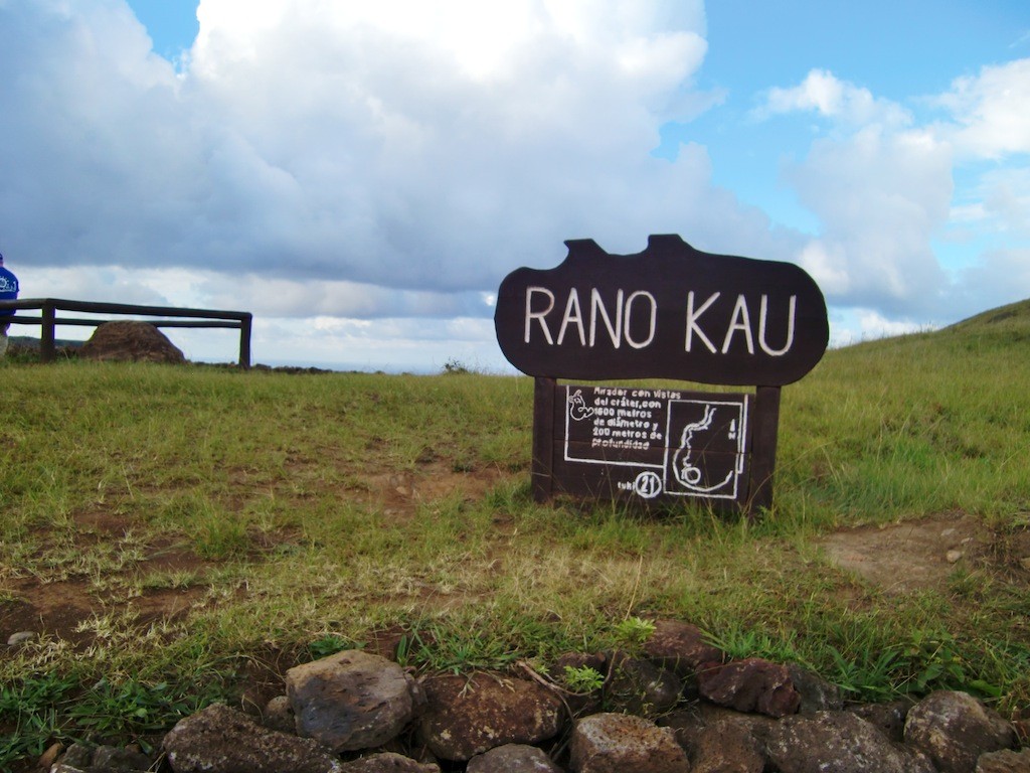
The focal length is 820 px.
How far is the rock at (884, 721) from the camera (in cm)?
367.5
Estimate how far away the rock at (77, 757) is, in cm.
326.8
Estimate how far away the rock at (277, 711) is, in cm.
348.2
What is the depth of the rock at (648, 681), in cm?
367.2
